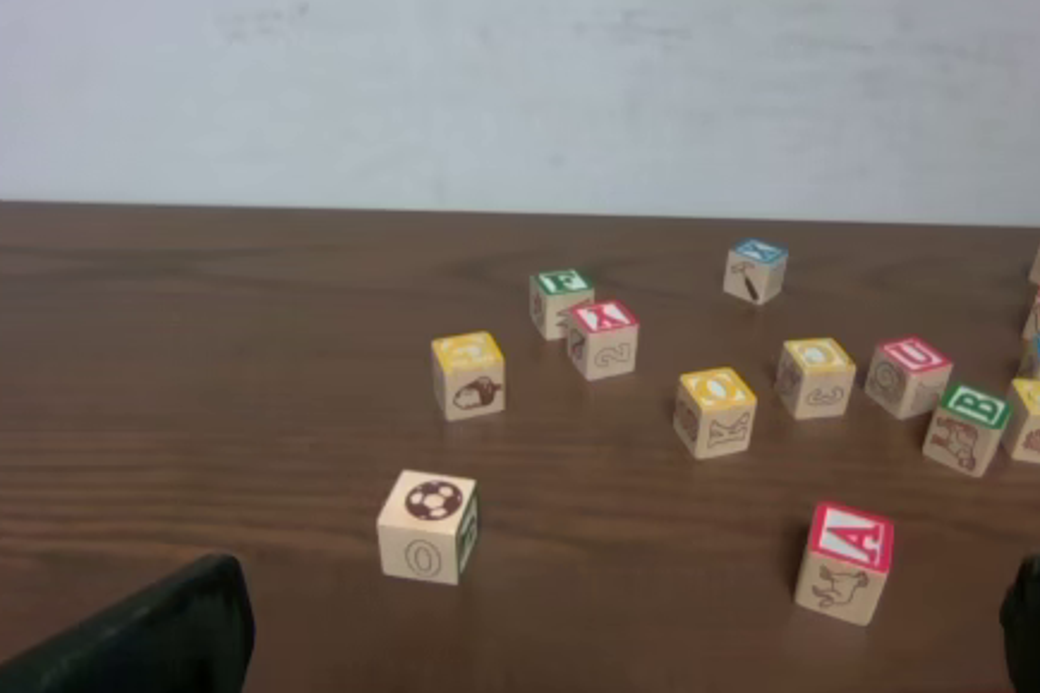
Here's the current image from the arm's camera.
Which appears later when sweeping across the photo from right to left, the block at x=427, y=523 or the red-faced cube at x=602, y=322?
the block
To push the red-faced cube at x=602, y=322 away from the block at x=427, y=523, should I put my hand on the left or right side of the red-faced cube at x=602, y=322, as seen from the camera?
left
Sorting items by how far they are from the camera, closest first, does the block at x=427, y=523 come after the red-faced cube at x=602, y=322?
no
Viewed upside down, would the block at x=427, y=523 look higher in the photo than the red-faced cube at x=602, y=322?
yes
